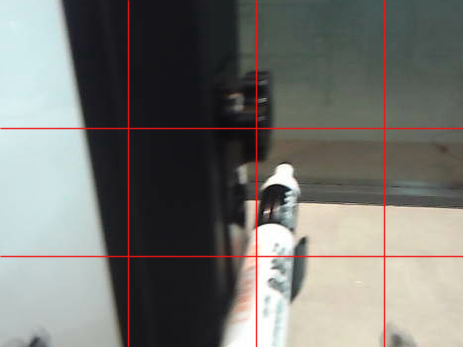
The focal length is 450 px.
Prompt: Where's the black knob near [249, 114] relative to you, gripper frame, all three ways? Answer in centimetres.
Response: right: 0.6 cm / up: 3.9 cm / forward: 3.0 cm

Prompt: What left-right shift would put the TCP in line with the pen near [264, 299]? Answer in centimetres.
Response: right: 1.0 cm

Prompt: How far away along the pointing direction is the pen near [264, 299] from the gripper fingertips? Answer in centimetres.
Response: 1.8 cm

